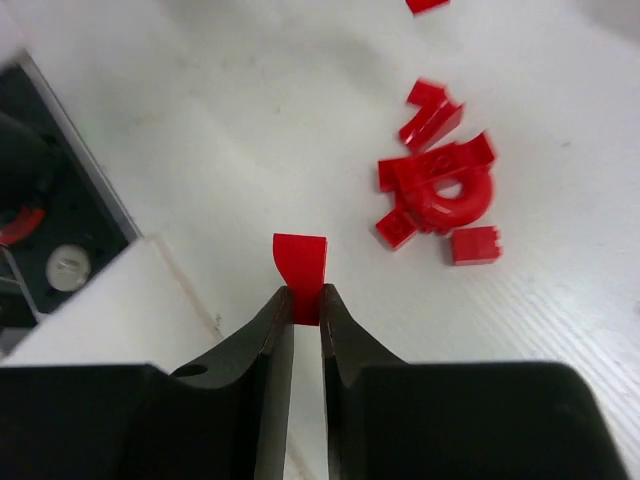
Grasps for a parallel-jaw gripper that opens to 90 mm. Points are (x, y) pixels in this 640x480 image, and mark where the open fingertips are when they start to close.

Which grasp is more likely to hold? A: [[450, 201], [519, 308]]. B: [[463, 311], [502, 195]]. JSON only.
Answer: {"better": "B", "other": "blocked"}

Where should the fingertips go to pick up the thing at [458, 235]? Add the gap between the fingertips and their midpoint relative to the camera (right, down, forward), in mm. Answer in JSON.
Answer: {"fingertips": [[423, 284], [519, 210]], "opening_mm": 61, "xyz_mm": [76, 2, 199]}

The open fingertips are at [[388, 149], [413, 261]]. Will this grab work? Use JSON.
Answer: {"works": true}

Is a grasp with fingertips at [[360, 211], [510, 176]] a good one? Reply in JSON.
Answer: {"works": true}

